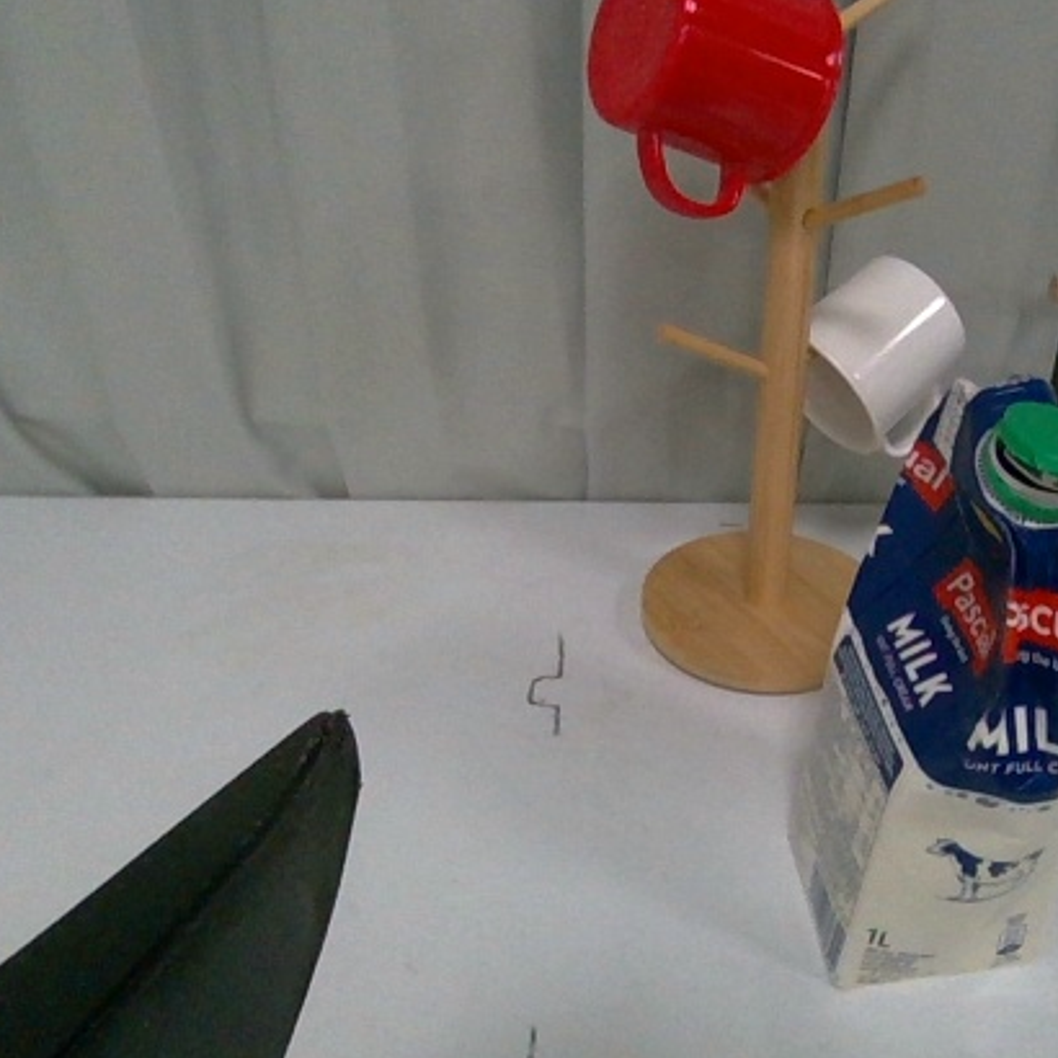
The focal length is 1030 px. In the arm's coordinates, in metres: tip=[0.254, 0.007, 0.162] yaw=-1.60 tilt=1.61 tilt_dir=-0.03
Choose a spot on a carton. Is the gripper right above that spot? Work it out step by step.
Carton: pixel (950, 723)
Going straight down, the gripper lands: below the picture
Offset right in the picture ≈ 0.080 m
Offset up in the picture ≈ 0.157 m
Picture right, in the arm's axes = (cos(yaw), sin(yaw)) = (cos(-1.60), sin(-1.60)) = (-0.029, -1.000)
Picture up, in the arm's axes = (-sin(yaw), cos(yaw)) = (1.000, -0.029)
Move = offset right × picture right + offset up × picture up = 0.080 × (-0.029, -1.000) + 0.157 × (1.000, -0.029) = (0.155, -0.085) m
Target = tip + move = (0.254, 0.007) + (0.155, -0.085) = (0.409, -0.078) m
Distance to move = √(0.155² + (-0.085)²) = 0.177 m
Lined up (within 0.02 m)? 0.177 ≥ 0.02, so no
